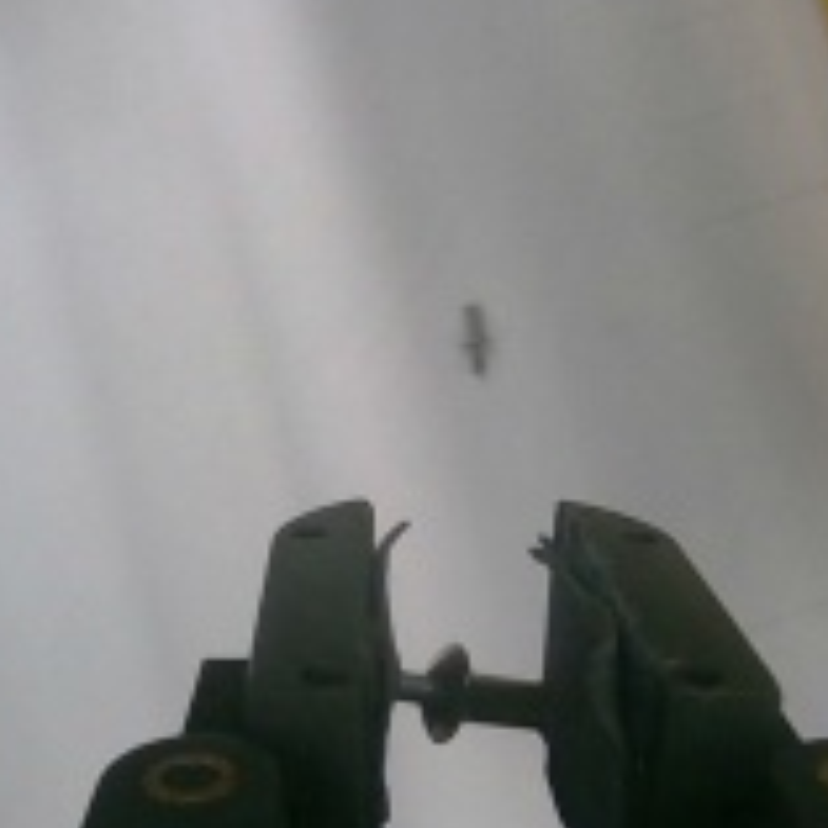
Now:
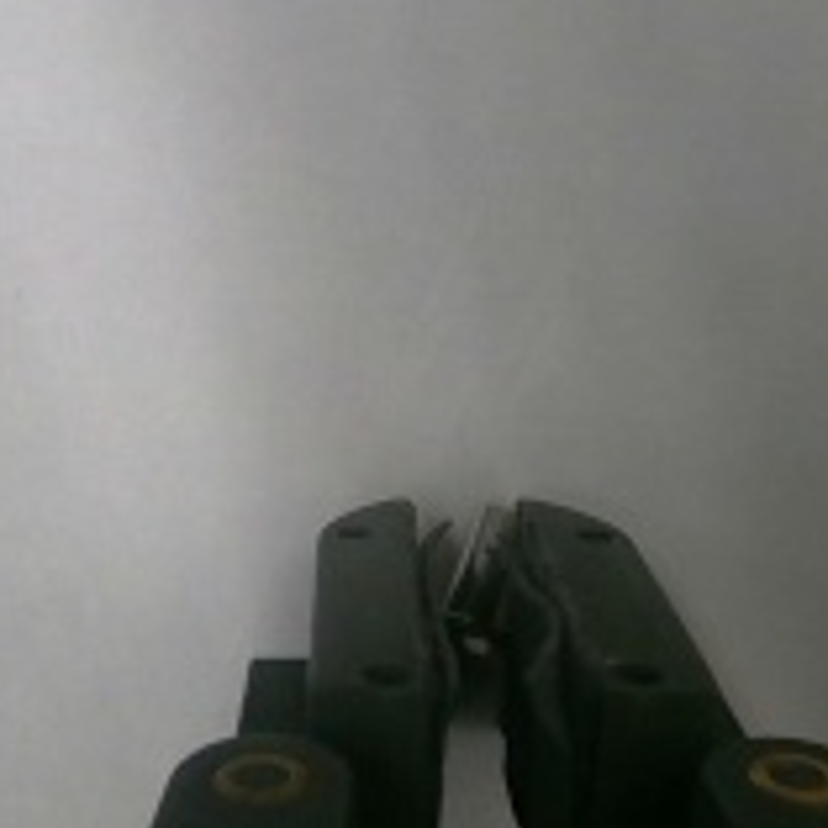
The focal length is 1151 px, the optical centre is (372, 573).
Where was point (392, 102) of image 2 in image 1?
[416, 168]
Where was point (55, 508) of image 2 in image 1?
[301, 290]
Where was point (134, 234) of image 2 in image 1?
[332, 205]
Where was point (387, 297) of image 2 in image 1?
[411, 229]
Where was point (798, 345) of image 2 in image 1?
[543, 250]
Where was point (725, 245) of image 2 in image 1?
[520, 217]
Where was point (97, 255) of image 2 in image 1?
[319, 211]
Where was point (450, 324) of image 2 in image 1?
[431, 238]
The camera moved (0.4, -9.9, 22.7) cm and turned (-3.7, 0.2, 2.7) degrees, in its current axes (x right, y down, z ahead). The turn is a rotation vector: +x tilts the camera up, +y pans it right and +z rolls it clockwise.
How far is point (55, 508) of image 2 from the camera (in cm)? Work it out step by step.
Match in image 1: (301, 290)
Lens distortion: small
Corrected for the turn = (301, 290) rotated by (3.7, -0.2, -2.7) degrees = (280, 214)
Disparity in y = 214 - 508 = -294 px
Pixels from centre = 214 - 573 = -359 px
Depth = (focal length * move down - pixels from centre * move ahead) / disparity = (1151 * (-9.9) - (-359) * 22.7) / (-294) = (-11394.9 - (-8149.3)) / (-294) = -3245.6 / (-294) = 11.0 cm
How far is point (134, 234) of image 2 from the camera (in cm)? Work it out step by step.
Match in image 1: (332, 205)
Lens distortion: small
Corrected for the turn = (332, 205) rotated by (3.7, -0.2, -2.7) degrees = (308, 124)
Disparity in x = 308 - 134 = 174 px
Pixels from centre = 308 - 372 = -64 px
Depth = (focal length * move right - pixels from centre * move ahead) / disparity = (1151 * 0.4 - (-64) * 22.7) / 174 = (460.4 - (-1452.8)) / 174 = 1913.2 / 174 = 11.0 cm
